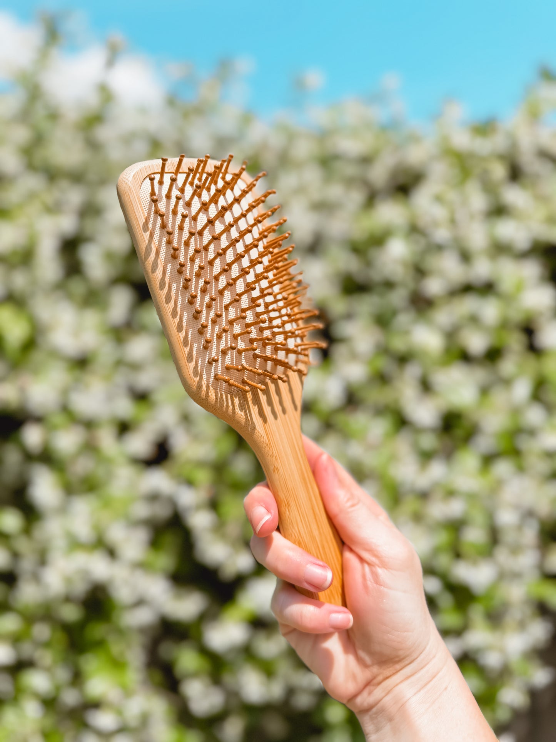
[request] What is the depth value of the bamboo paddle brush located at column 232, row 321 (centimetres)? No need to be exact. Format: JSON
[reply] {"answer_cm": 37}
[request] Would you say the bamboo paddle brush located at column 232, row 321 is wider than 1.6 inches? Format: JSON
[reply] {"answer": true}
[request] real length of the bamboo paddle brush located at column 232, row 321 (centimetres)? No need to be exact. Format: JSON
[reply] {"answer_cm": 24}
